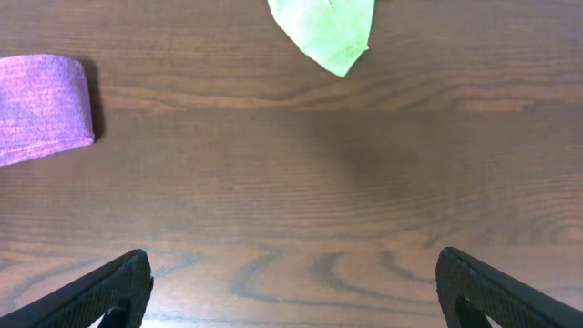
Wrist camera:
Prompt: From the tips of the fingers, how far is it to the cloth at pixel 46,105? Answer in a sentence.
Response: From the end effector fingertips to the cloth at pixel 46,105 it is 14.5 in.

